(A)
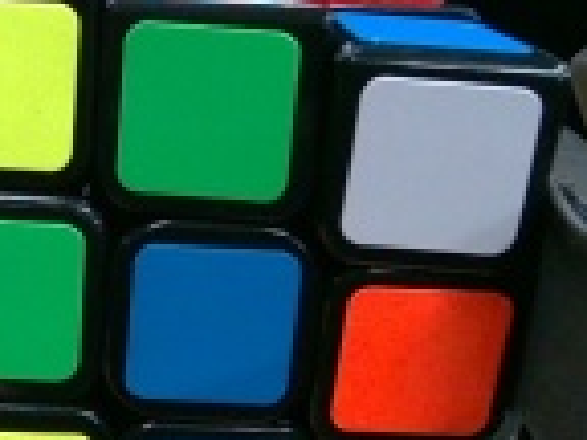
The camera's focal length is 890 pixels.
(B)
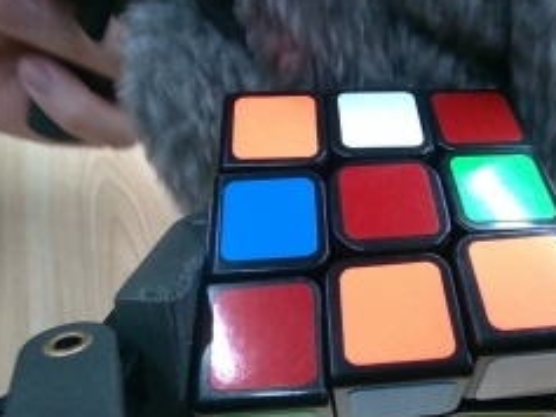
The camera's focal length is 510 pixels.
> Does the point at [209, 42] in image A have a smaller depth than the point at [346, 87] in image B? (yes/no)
yes
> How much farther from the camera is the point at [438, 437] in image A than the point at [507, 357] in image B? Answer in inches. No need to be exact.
1 inch
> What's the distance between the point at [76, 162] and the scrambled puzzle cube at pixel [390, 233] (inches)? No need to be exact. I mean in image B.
approx. 12 inches
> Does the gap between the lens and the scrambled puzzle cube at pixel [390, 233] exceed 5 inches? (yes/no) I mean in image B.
no
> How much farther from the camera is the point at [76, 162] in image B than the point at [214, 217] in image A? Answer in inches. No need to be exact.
11 inches
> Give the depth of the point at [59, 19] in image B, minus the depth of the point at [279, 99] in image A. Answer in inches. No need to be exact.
3 inches
